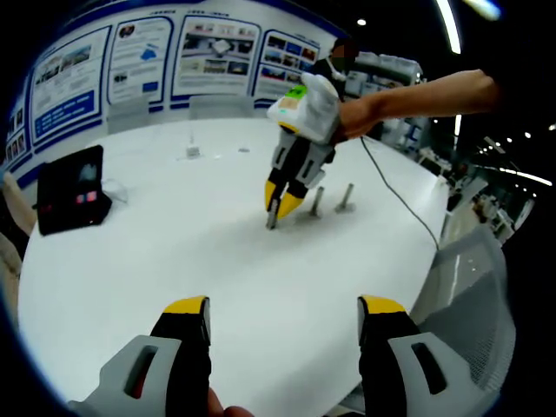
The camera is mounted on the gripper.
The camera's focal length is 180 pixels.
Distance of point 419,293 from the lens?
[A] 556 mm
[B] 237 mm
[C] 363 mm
[B]
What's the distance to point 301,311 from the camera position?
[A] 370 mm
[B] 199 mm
[B]
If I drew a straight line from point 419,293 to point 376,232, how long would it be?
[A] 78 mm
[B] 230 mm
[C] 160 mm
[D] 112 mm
[C]
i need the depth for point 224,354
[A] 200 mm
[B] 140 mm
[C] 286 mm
[B]
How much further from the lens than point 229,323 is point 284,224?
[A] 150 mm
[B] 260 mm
[A]
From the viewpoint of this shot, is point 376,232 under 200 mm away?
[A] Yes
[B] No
[B]
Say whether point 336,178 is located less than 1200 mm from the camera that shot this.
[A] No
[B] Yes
[B]
